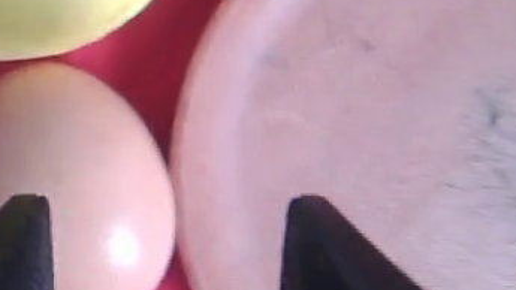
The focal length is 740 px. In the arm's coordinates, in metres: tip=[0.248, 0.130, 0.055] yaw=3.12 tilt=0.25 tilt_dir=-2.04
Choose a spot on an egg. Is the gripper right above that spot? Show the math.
Egg: pixel (75, 186)
Spot straight below the gripper: (151, 186)
Error right in the picture ~ -0.016 m
Error up in the picture ~ 0.002 m
Picture right, in the arm's axes = (cos(yaw), sin(yaw)) = (cos(3.12), sin(3.12)) = (-1.000, 0.022)
Picture up, in the arm's axes = (-sin(yaw), cos(yaw)) = (-0.022, -1.000)
Move = error right * picture right + error up * picture up = -0.016 * (-1.000, 0.022) + 0.002 * (-0.022, -1.000) = (0.016, -0.002) m
New position = tip + move = (0.248, 0.130) + (0.016, -0.002) = (0.264, 0.128) m
Length of the move = sqrt(0.016**2 + (-0.002)**2) = 0.016 m
Lined up (within 0.02 m)? 0.016 < 0.02, so yes
